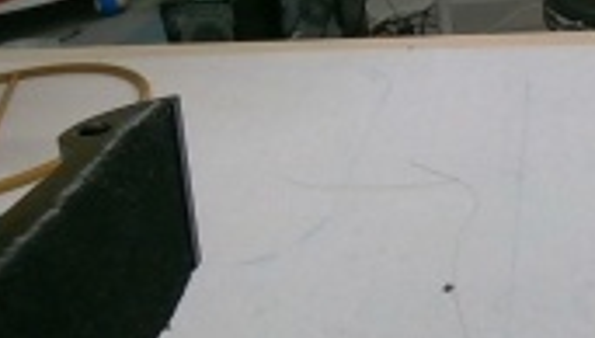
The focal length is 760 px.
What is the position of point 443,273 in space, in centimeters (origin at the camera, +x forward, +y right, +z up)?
(25.3, 4.9, -3.5)

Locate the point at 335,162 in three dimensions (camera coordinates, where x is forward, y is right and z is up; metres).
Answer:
(0.333, 0.018, 0.003)

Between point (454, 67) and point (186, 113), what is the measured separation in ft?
0.47

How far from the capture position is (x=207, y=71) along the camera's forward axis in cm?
45.3

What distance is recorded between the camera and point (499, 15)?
229.3 cm

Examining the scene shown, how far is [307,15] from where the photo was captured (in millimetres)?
1815

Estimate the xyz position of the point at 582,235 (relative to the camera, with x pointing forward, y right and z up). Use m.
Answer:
(0.254, 0.099, -0.024)

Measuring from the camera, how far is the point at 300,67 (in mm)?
433

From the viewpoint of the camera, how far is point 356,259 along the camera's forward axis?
269mm

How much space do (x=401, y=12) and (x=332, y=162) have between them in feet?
7.32

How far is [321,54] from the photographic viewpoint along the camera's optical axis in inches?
17.72

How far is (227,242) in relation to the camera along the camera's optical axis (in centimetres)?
29.5

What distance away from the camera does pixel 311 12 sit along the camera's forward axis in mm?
1810

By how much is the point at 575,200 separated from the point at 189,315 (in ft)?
0.47

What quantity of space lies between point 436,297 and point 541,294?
0.03 meters

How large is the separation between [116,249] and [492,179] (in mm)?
234

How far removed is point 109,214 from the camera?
8.1 cm
